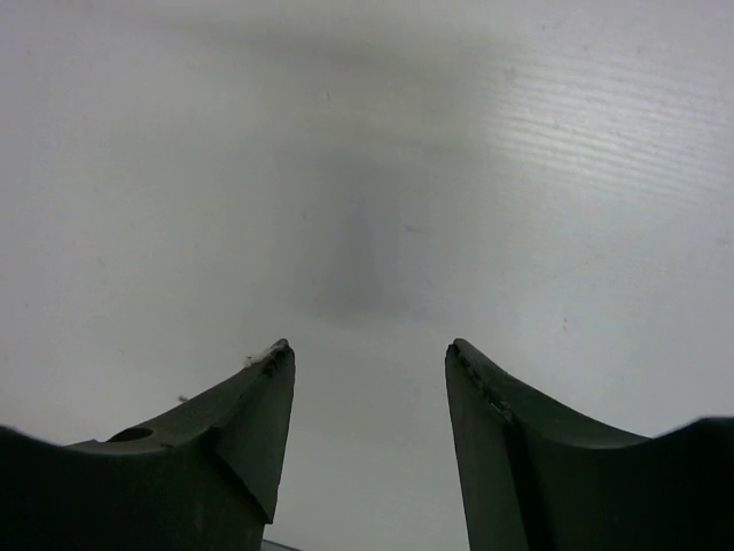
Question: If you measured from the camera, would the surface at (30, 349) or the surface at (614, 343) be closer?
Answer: The surface at (614, 343) is closest.

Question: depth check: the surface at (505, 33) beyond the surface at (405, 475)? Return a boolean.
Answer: false

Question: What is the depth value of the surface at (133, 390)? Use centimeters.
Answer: About 32.2 cm from the camera.

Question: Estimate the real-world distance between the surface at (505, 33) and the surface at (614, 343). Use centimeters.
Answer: Approximately 16.8 cm.

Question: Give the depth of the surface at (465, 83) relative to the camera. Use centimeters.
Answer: Estimated at 20.9 cm.

